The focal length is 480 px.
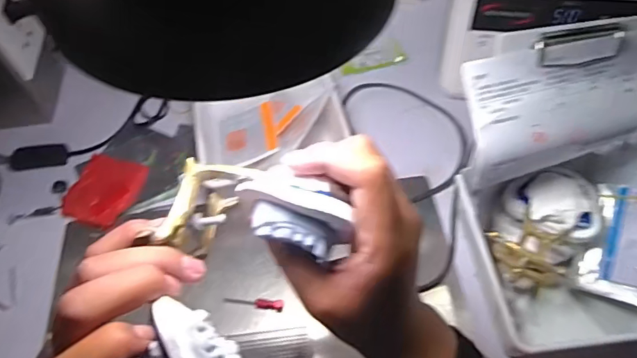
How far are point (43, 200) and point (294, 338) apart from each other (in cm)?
32.1

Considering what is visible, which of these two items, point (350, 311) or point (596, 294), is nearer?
point (350, 311)

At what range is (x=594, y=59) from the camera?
1.243ft

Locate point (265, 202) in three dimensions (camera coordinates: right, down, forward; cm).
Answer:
(-2.9, 1.3, 26.0)

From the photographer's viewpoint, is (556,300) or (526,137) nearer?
(526,137)

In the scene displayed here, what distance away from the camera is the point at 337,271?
278 mm

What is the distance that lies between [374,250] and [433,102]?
1.245ft

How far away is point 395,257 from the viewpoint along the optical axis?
266mm

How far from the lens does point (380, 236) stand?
25.7 centimetres

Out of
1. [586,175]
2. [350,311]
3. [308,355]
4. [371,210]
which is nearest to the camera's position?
[371,210]

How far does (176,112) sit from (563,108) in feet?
1.394

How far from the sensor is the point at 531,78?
1.240ft

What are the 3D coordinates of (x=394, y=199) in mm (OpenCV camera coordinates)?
(41, 11, 262)

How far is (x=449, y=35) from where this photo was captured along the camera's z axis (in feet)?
1.749

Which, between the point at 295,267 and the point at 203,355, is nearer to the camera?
the point at 203,355

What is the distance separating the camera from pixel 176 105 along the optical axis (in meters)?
0.599

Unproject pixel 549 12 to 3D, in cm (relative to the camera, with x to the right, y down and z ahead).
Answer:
(23.2, -16.7, 48.8)

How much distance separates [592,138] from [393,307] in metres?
0.237

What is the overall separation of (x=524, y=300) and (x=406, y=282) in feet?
0.742

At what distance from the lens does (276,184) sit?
10.68 inches

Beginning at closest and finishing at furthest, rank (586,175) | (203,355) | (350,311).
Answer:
(203,355)
(350,311)
(586,175)

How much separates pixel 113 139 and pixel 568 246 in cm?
50.4

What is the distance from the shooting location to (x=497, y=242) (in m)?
0.433
